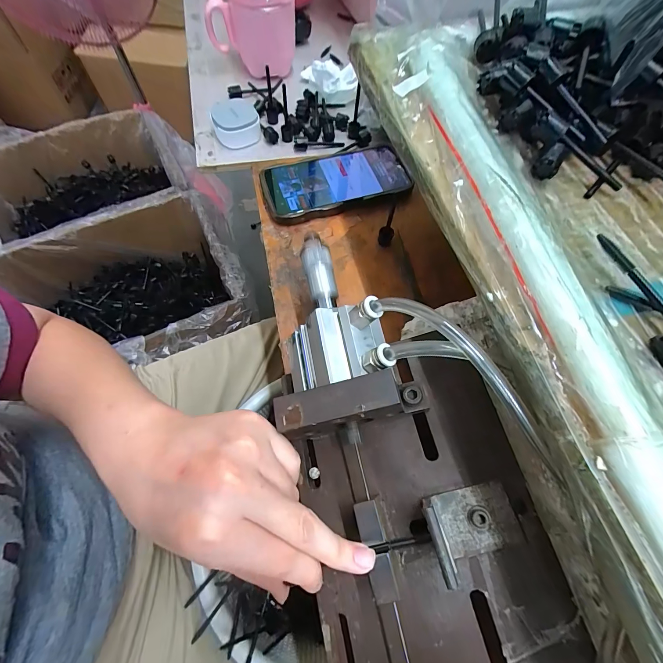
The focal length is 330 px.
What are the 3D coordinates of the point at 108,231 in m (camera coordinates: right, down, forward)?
(-0.474, -0.213, 0.693)

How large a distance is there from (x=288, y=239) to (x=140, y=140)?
0.768m

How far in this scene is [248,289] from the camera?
2.058ft

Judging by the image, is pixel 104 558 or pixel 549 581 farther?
pixel 104 558

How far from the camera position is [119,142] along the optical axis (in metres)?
0.840

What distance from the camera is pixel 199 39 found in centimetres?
46.8

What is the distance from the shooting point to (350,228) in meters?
0.357

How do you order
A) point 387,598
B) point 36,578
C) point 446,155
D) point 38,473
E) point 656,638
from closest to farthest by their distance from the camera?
point 656,638, point 387,598, point 446,155, point 36,578, point 38,473

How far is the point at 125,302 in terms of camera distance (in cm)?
72.5

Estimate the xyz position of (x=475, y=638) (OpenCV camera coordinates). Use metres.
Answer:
(0.081, 0.173, 0.184)

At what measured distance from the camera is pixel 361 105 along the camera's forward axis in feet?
1.290

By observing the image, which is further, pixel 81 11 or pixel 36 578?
pixel 81 11

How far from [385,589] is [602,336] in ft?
0.550

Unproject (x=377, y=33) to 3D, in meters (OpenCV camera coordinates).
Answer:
(0.038, -0.243, 0.266)

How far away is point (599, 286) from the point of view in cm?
17.1

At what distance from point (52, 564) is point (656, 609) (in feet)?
1.205

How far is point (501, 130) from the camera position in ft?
0.690

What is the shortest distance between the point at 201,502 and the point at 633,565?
17.2 cm

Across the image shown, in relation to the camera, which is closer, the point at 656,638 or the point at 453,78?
the point at 656,638

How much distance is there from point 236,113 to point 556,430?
17.55 inches

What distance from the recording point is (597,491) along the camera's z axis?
0.436 feet

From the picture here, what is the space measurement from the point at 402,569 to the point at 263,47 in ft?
2.156

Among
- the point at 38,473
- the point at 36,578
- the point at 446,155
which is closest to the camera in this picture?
the point at 446,155
